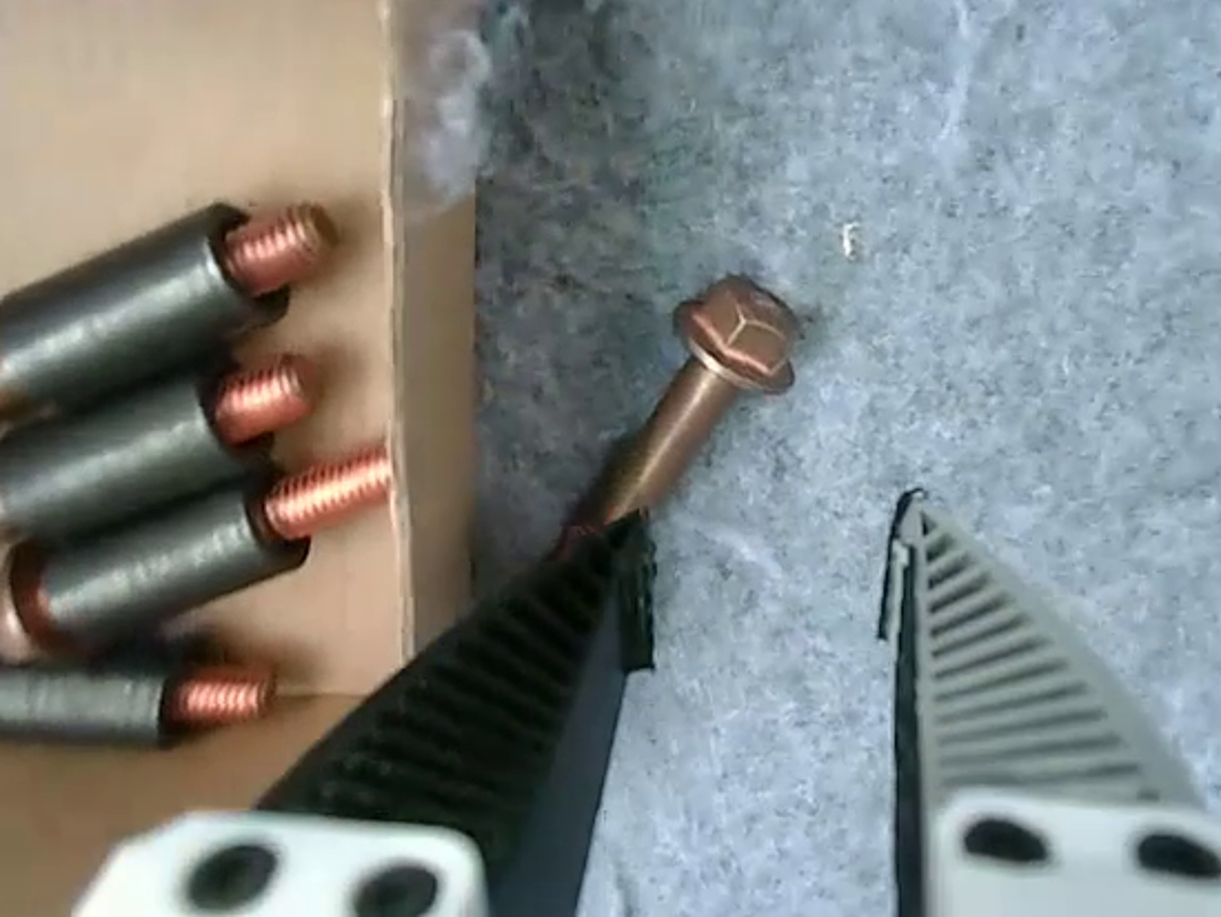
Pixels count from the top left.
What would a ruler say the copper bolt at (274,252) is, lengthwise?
15 millimetres.
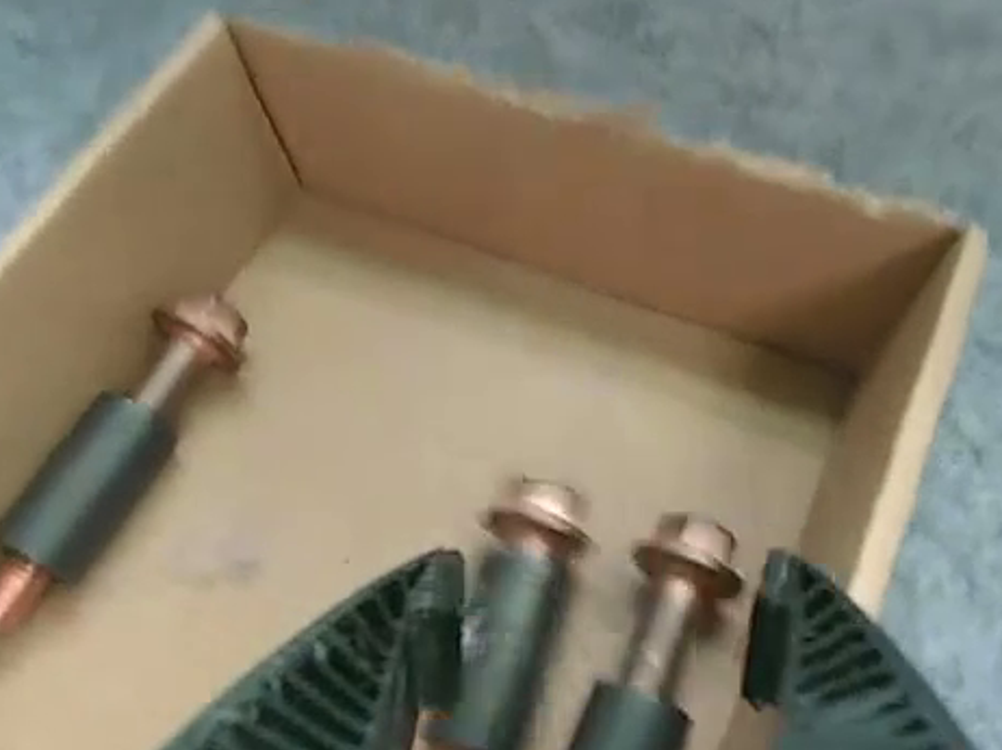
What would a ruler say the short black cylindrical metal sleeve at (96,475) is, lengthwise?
33 millimetres.
